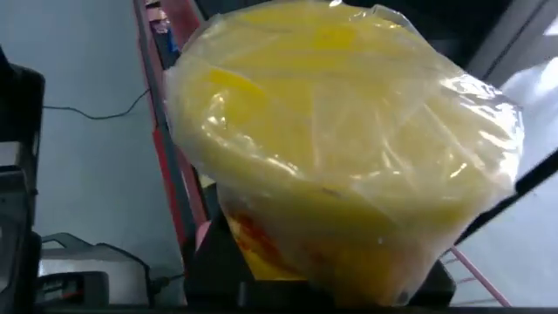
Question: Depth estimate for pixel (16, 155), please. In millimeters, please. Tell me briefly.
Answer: Maybe 432 mm.

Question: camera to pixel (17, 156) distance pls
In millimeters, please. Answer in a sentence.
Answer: Pixel (17, 156) sits about 433 mm away.

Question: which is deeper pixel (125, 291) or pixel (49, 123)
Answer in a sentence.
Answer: It's pixel (49, 123).

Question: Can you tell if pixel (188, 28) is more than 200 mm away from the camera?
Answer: Yes.

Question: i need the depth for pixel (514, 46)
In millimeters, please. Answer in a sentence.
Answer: That's 352 mm.

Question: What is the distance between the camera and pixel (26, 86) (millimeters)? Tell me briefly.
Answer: Depth: 491 mm.

